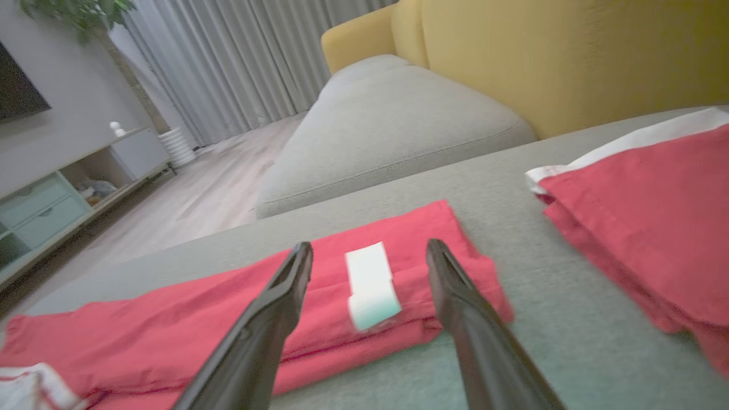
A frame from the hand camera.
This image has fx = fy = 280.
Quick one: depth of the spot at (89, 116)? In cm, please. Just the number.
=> 228.1
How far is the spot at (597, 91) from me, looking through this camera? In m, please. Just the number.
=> 0.392
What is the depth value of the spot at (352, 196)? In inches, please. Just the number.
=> 13.7
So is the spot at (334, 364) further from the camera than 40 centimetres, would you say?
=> nope
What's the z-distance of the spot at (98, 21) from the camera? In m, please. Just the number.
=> 2.280
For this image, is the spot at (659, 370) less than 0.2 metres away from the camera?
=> yep
